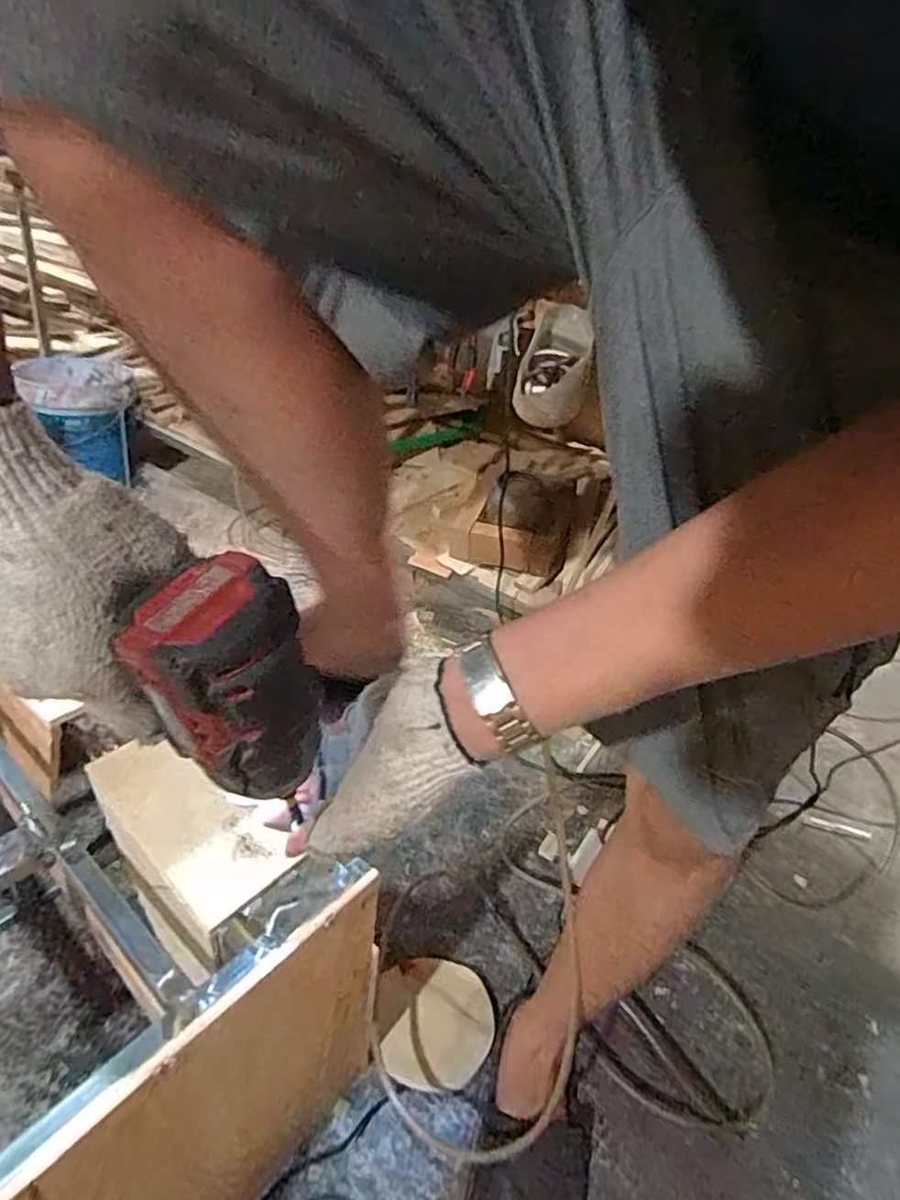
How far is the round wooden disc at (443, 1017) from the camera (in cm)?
78.6
